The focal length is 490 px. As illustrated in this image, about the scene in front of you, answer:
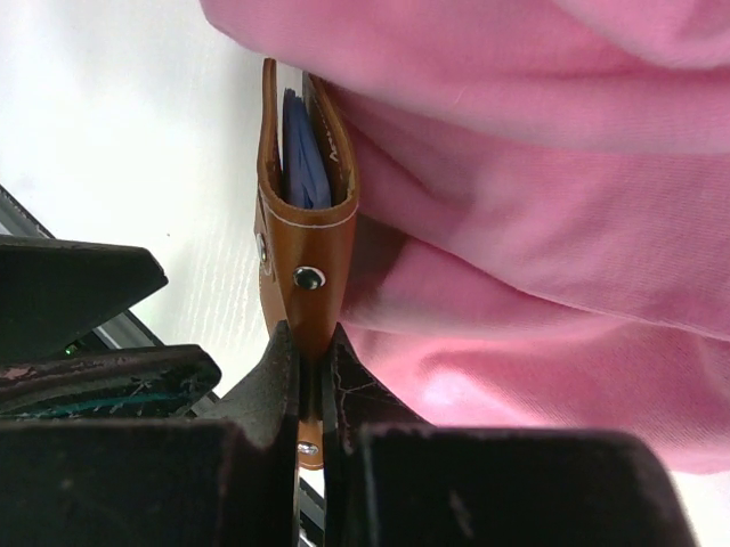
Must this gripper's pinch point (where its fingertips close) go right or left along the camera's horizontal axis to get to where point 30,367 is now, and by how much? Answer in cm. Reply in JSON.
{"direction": "left", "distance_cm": 4.7}

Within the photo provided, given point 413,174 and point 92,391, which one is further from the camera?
point 413,174

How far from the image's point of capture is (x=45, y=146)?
0.865 feet

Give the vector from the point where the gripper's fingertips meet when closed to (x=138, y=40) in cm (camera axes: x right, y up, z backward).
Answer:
(-7.7, 11.3, -4.4)

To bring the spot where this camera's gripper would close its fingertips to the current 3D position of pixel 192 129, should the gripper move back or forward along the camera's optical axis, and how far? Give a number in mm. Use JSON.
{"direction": "forward", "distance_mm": 49}

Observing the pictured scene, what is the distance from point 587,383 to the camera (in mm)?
140

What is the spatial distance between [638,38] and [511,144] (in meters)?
0.051

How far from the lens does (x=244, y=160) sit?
18.9cm

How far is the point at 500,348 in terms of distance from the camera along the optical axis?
0.155 metres

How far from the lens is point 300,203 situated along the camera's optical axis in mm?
100

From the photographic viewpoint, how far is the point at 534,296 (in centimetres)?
13.3

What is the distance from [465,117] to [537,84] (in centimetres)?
1.4

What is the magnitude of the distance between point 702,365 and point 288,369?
0.089 metres

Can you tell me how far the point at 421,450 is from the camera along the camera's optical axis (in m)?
0.033

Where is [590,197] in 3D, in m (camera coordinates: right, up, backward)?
(0.050, 0.017, -0.116)

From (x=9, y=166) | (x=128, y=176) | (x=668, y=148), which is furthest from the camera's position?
(x=9, y=166)

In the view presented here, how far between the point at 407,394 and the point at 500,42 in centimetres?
12.8

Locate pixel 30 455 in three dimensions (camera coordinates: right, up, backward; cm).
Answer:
(-2.2, -1.2, -3.1)

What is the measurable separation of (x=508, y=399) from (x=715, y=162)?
8.6 centimetres

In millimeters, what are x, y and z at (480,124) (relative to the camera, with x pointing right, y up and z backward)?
(22, 29, -98)

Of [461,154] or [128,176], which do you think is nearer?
[461,154]

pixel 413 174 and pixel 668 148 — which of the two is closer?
pixel 668 148

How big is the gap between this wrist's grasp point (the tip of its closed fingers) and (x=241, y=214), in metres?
0.076

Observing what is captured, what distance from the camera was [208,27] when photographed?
0.173m

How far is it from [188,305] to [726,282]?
0.218 meters

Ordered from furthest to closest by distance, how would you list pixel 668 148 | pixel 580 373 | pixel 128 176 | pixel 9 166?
pixel 9 166 → pixel 128 176 → pixel 580 373 → pixel 668 148

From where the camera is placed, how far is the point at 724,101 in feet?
0.239
